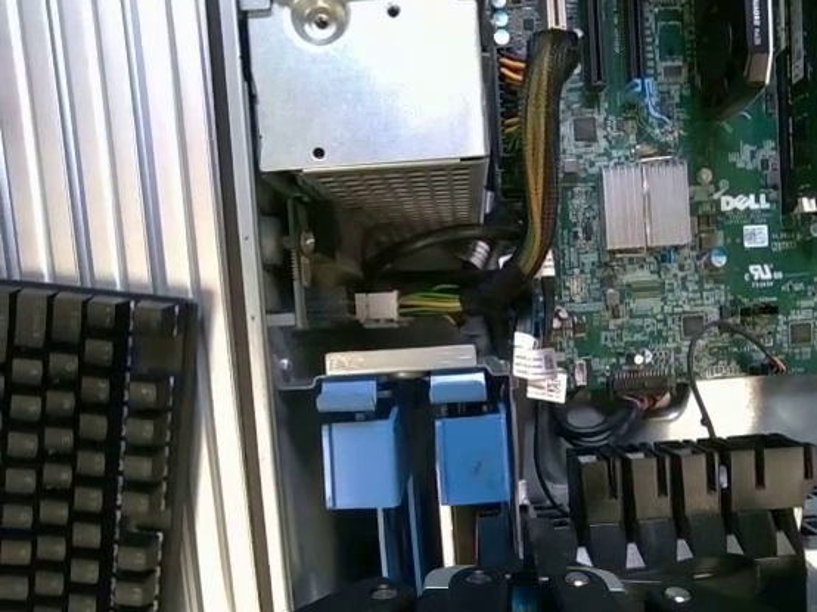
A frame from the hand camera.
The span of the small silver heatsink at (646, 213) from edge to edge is 4.4 cm.
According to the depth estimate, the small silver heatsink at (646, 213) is 29.8 cm from the camera.
